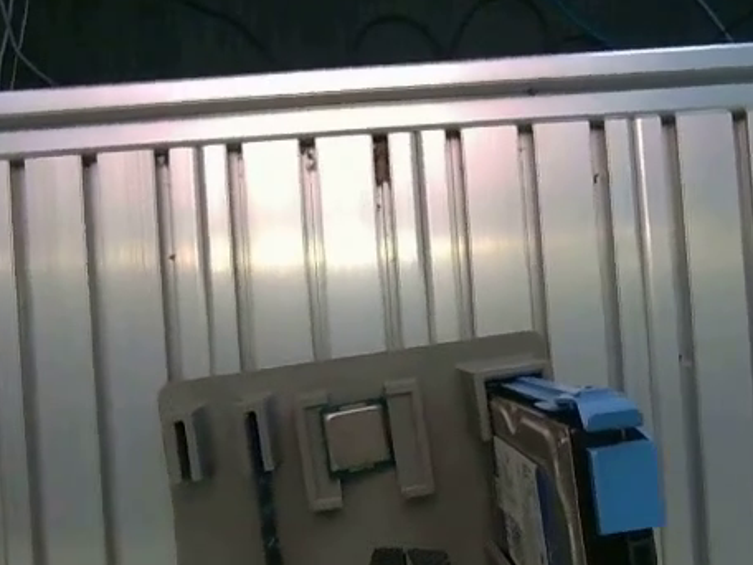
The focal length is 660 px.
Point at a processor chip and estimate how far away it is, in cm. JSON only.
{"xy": [354, 435], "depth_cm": 33.7}
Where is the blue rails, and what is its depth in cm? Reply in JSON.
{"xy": [615, 465], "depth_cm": 19.5}
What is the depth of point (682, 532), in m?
0.355
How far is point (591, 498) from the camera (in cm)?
19.8
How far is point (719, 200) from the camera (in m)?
0.359
